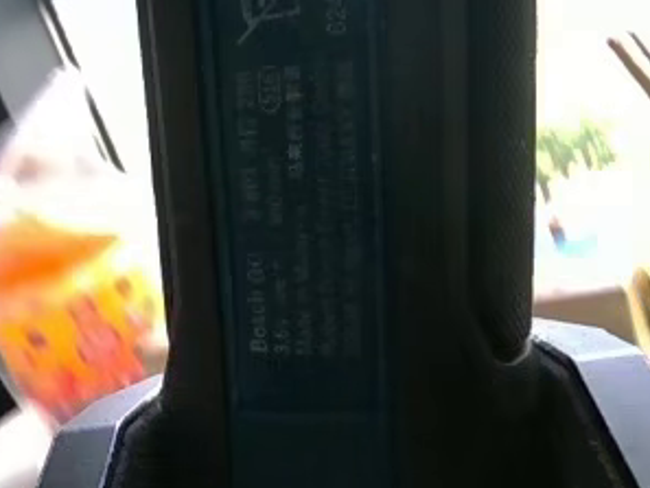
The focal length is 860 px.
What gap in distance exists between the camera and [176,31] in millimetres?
69

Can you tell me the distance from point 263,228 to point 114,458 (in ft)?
0.08

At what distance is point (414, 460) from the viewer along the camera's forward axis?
7.2cm

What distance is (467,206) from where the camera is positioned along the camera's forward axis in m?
0.07

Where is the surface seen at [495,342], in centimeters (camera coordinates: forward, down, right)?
(7.2, 0.8, 1.4)

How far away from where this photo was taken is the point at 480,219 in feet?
0.23

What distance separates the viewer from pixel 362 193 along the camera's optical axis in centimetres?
6.8

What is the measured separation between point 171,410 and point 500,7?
4.4 cm

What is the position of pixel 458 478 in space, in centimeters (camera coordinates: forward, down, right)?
(7.3, 2.0, 1.2)

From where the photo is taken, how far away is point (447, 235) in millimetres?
69

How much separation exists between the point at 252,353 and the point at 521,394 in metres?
0.02

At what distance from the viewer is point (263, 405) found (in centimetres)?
7.2

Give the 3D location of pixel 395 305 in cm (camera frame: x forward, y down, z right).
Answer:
(6.9, 0.5, 0.6)

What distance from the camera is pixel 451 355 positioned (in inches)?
2.79

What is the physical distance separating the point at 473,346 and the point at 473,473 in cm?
1.2

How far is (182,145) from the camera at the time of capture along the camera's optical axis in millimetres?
70
